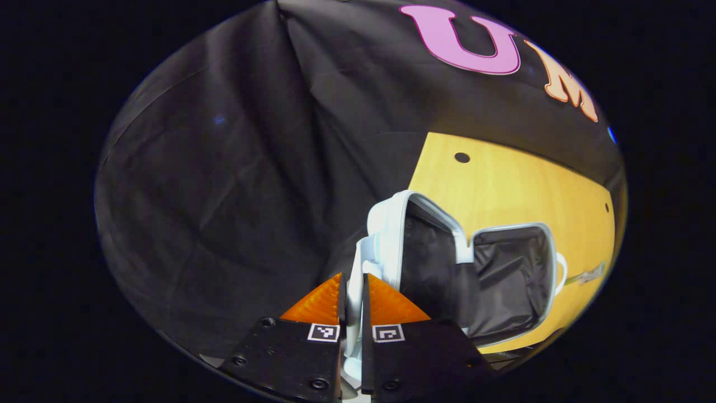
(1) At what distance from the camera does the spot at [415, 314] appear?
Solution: Approx. 7.6 cm.
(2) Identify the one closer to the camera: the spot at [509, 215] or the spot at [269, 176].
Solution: The spot at [509, 215].
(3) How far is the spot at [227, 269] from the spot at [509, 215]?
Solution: Approx. 71.9 cm.
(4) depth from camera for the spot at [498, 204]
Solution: Approx. 28.5 cm.
